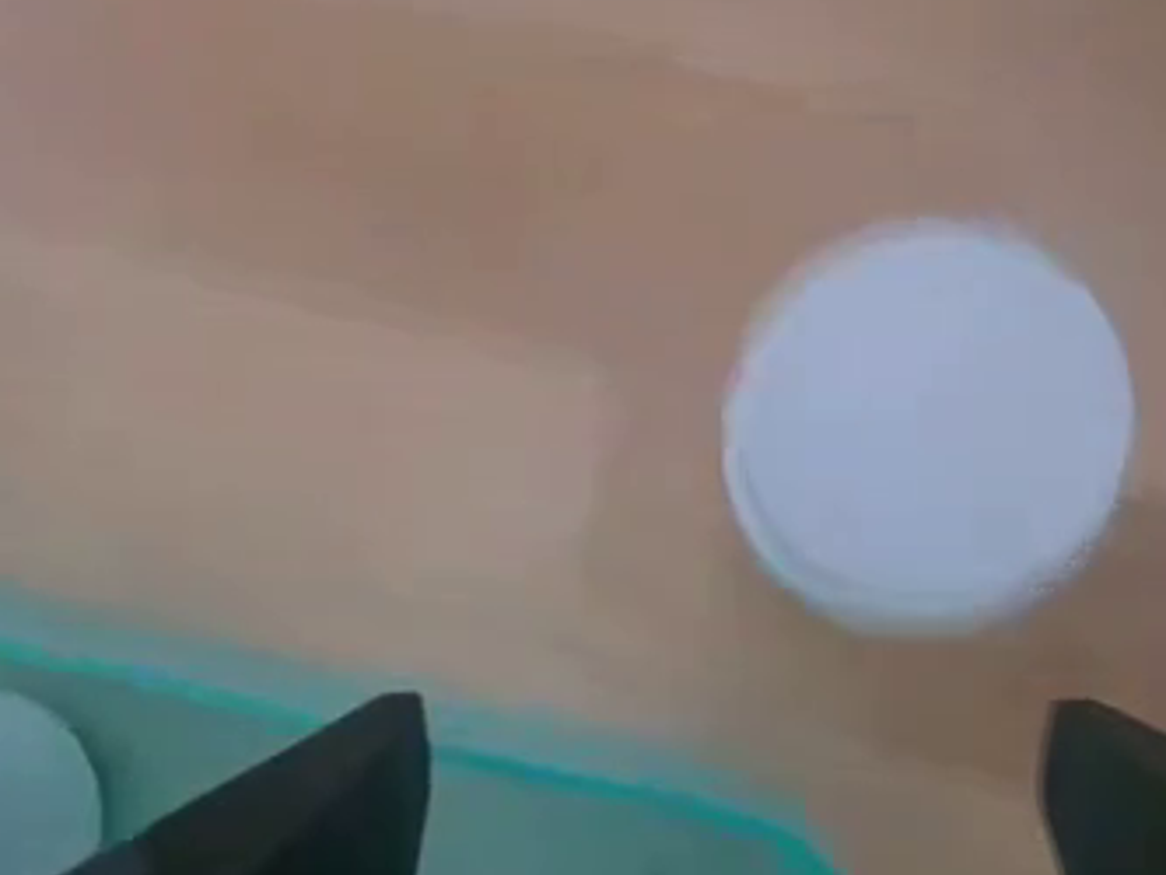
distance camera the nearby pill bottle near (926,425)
10.4 cm
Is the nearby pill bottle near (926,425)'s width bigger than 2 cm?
Yes
